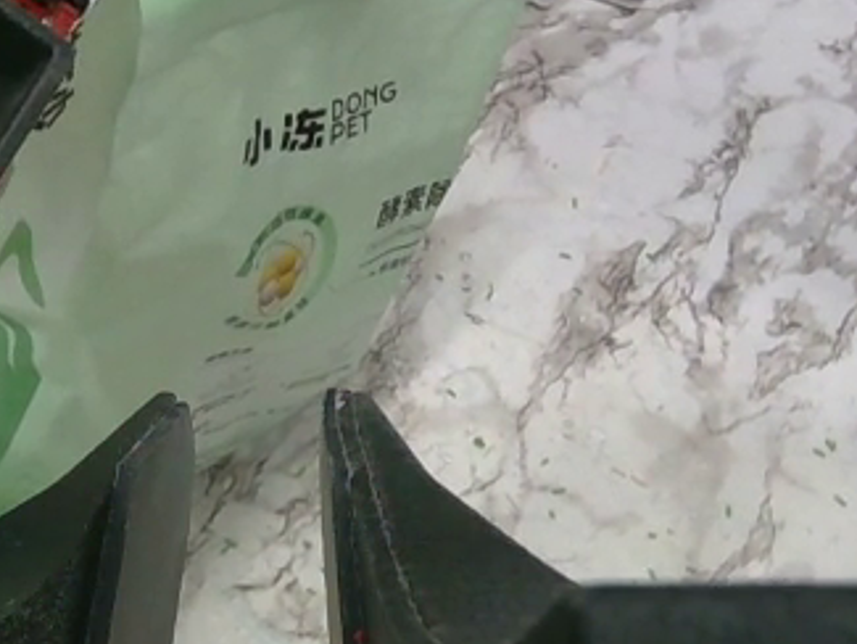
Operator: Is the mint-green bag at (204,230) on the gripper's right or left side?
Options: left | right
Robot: left
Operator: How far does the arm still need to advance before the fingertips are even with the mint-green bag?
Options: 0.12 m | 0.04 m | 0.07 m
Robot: 0.12 m
